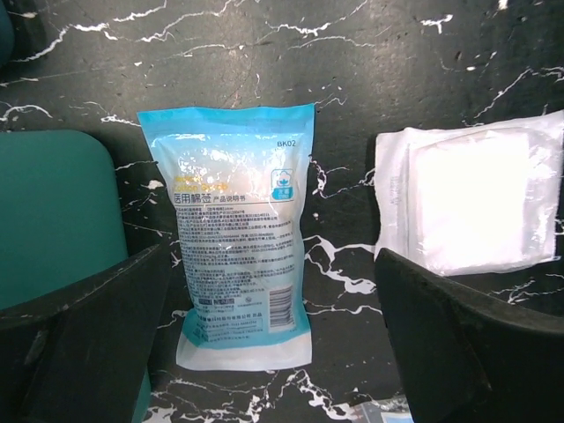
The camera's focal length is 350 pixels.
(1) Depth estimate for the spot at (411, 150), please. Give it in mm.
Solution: 196 millimeters.
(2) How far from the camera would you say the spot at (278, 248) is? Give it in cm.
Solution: 20.2 centimeters.
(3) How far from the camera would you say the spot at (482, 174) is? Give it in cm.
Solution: 19.2 centimeters.
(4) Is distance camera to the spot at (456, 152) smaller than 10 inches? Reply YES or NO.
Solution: YES.
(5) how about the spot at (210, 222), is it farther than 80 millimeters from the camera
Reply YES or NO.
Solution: YES.
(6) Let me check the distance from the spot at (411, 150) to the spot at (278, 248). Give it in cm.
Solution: 9.4 centimeters.
